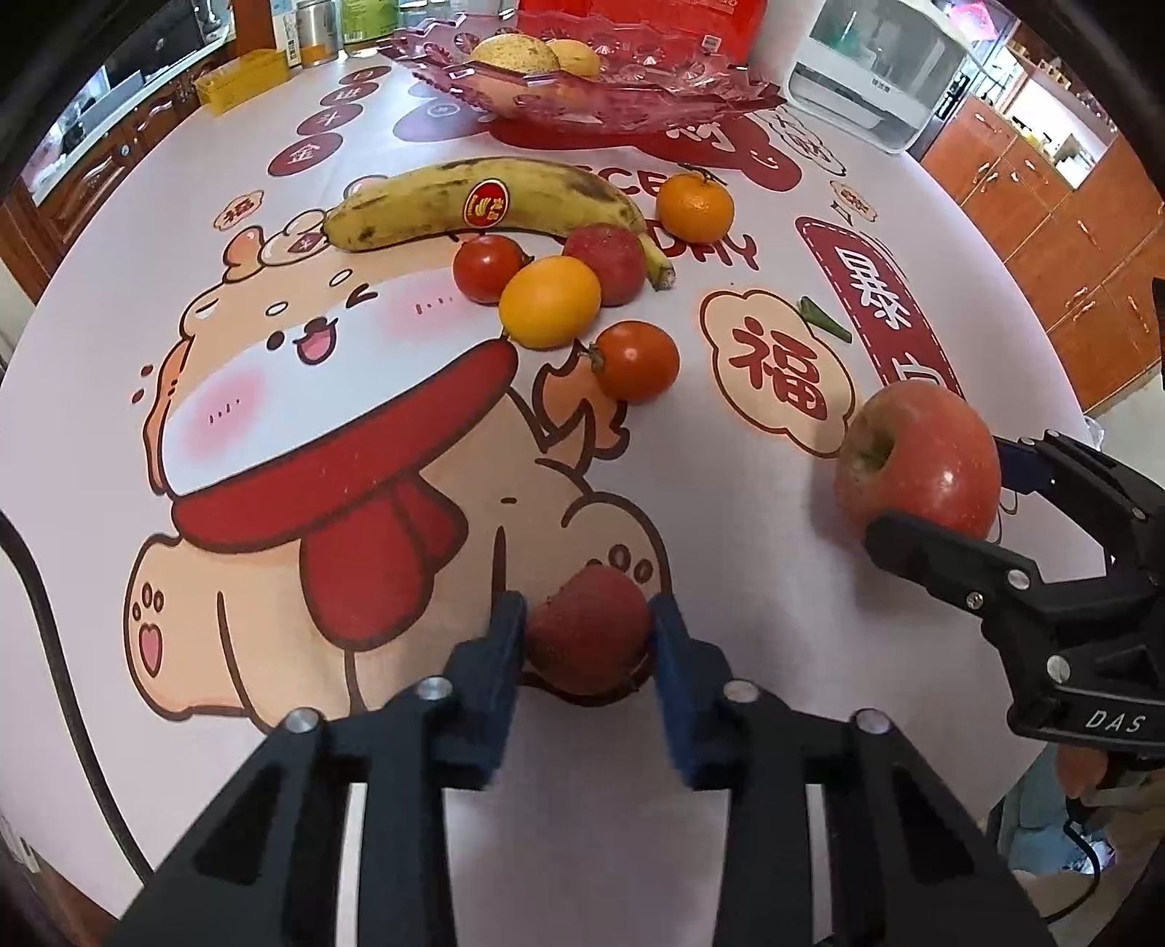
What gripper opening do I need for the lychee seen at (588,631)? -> 3.4 cm
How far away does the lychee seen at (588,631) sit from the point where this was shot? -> 10.2 cm
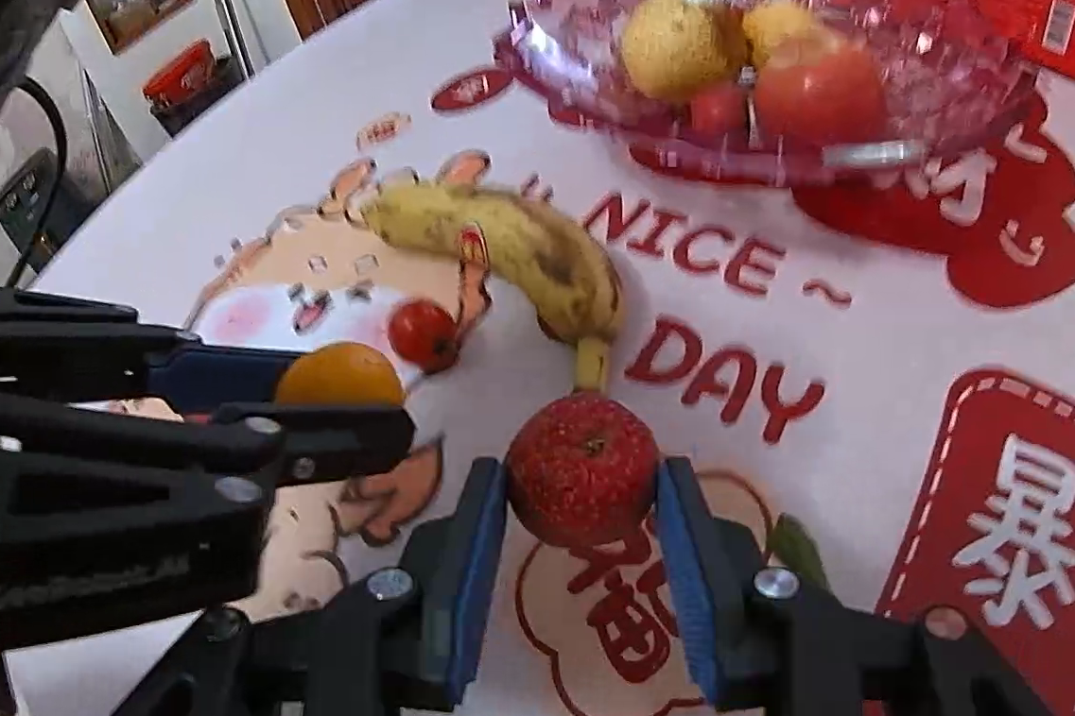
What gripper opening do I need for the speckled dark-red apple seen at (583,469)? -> 3.1 cm
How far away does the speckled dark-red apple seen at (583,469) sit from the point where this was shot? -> 11.1 cm
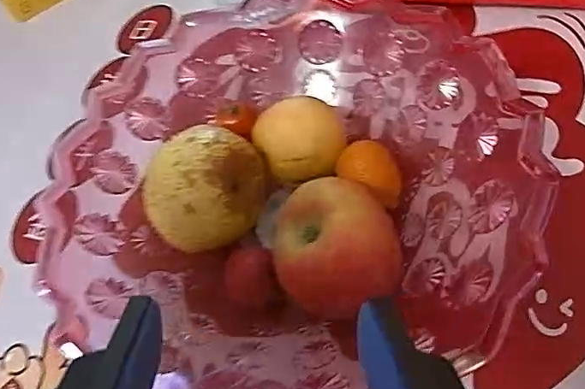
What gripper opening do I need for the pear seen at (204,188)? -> 7.1 cm
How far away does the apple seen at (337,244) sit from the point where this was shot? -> 22.9 cm
